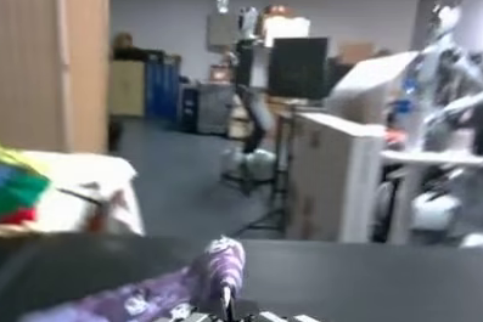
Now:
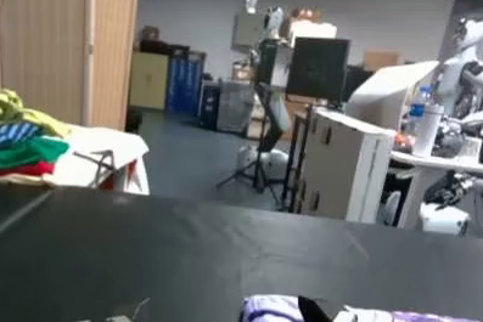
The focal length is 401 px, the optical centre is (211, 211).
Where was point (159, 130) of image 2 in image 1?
[141, 138]
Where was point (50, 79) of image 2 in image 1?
[20, 96]
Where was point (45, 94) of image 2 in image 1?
[21, 115]
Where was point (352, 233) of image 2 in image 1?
[353, 259]
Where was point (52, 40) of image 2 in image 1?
[20, 56]
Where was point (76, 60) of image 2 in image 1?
[45, 74]
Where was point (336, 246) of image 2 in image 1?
[337, 277]
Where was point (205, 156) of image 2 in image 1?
[188, 161]
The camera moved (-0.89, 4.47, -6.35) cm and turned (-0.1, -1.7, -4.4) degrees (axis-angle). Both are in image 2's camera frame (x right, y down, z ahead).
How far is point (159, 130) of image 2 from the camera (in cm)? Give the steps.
In image 1: (141, 138)
Lens distortion: small
Corrected for the turn = (141, 138) rotated by (0.1, 1.7, 4.4) degrees = (159, 133)
Disparity in y = 133 - 130 = 3 px, too small to triangulate
Depth by eye ≈ 437.5 cm
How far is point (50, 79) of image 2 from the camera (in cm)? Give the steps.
In image 1: (20, 96)
Lens distortion: small
Corrected for the turn = (20, 96) rotated by (0.1, 1.7, 4.4) degrees = (44, 83)
Disparity in x = 44 - 50 = -6 px, too small to triangulate
Depth by eye ≈ 220.1 cm
